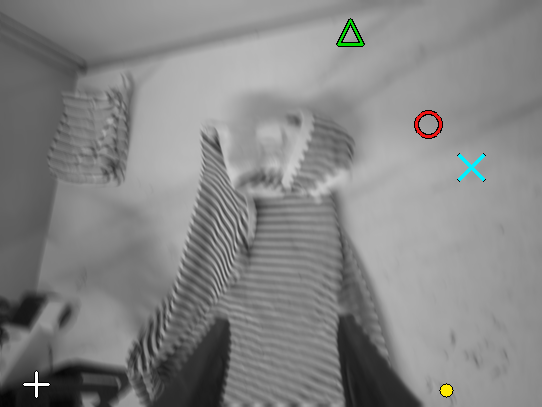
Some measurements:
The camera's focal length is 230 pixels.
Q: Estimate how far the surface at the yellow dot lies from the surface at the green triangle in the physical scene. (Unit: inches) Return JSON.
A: {"estimate_in": 13.8}
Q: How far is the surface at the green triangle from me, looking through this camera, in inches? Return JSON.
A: {"estimate_in": 10.2}
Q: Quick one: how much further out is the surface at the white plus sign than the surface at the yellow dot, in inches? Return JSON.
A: {"estimate_in": 1.7}
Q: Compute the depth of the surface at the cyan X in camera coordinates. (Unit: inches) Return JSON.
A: {"estimate_in": 7.8}
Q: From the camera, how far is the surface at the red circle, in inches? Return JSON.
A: {"estimate_in": 8.5}
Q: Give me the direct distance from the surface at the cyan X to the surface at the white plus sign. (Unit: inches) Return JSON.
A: {"estimate_in": 17.9}
